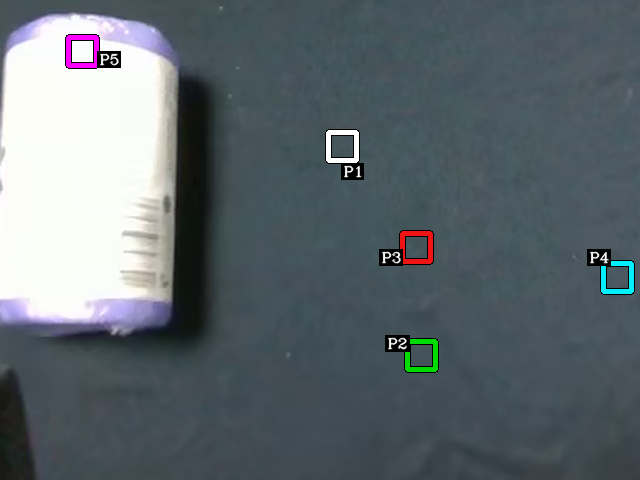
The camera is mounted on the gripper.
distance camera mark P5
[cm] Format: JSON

{"value_cm": 33.7}

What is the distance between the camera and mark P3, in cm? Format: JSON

{"value_cm": 41.5}

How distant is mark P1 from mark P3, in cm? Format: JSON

{"value_cm": 5.6}

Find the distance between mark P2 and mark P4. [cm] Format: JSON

{"value_cm": 10.2}

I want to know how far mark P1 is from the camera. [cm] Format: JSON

{"value_cm": 41.4}

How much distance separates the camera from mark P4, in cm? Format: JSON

{"value_cm": 43.0}

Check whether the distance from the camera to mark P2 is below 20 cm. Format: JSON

{"value": false}

